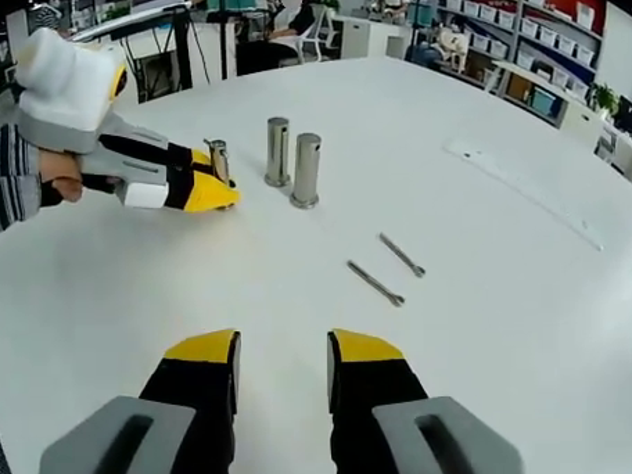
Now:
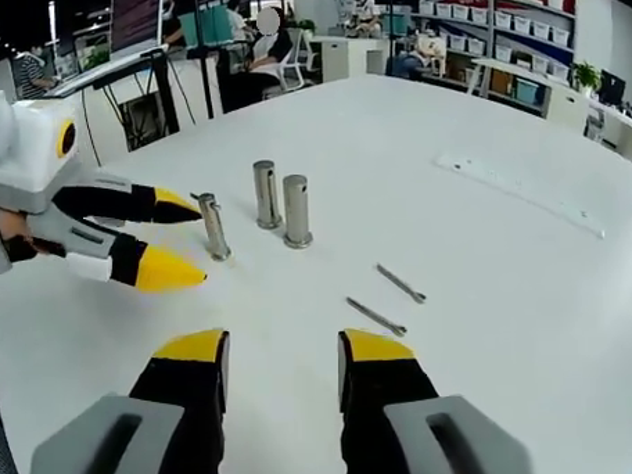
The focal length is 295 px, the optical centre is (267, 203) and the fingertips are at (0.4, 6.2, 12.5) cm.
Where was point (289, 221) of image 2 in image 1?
[297, 181]
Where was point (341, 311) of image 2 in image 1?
[341, 274]
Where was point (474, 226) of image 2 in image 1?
[477, 213]
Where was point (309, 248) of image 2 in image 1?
[314, 210]
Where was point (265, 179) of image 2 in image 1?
[278, 135]
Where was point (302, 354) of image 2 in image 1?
[299, 313]
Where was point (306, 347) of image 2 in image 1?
[304, 307]
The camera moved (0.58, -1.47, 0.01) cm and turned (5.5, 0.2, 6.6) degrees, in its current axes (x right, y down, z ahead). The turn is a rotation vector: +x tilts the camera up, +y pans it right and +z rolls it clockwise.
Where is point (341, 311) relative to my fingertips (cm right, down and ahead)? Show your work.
In image 1: (341, 274)
Lens distortion: too large to triangulate
Depth ≈ 20.0 cm
Right of the camera ≈ 5.4 cm
Down from the camera ≈ 7.9 cm
From the fingertips = (right, down, depth) − fingertips = (5.4, 7.9, 20.0) − (0.4, 6.2, 12.5) = (5.0, 1.7, 7.5) cm
Would the fingertips close on that exact spot? no
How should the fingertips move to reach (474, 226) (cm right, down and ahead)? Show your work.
In image 1: (477, 213)
Lens distortion: too large to triangulate
Depth ≈ 25.5 cm
Right of the camera ≈ 21.9 cm
Down from the camera ≈ 2.5 cm
From the fingertips = (right, down, depth) − fingertips = (21.9, 2.5, 25.5) − (0.4, 6.2, 12.5) = (21.5, -3.7, 13.0) cm
Would the fingertips close on that exact spot? no
